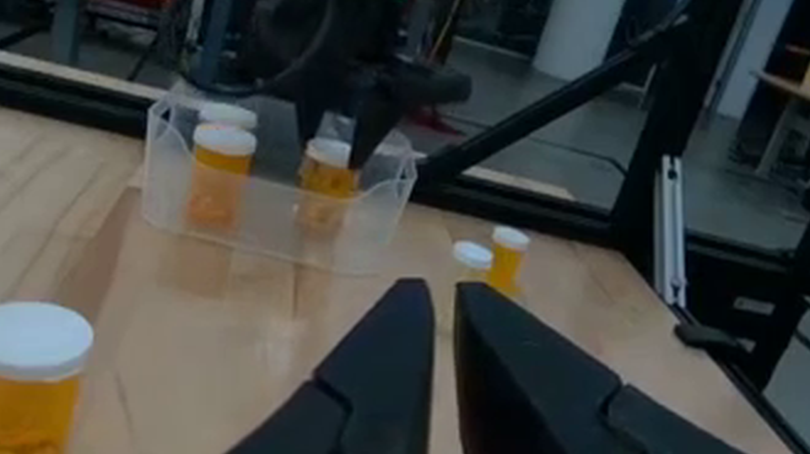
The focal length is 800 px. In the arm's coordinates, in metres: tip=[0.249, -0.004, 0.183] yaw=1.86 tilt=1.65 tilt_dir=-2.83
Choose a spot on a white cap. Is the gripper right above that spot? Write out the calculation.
White cap: pixel (33, 337)
Spot straight below the gripper: below the image
Gap right in the image ≈ -0.112 m
Gap up in the image ≈ 0.167 m
Image right, in the arm's axes = (cos(yaw), sin(yaw)) = (cos(1.86), sin(1.86)) = (-0.285, 0.958)
Image up, in the arm's axes = (-sin(yaw), cos(yaw)) = (-0.958, -0.285)
Move = gap right * image right + gap up * image up = -0.112 * (-0.285, 0.958) + 0.167 * (-0.958, -0.285) = (-0.128, -0.155) m
Target = tip + move = (0.249, -0.004) + (-0.128, -0.155) = (0.121, -0.159) m
Distance to move = sqrt((-0.128)^2 + (-0.155)^2) = 0.201 m
Lined up (within 0.02 m)? 0.201 >= 0.02, so no
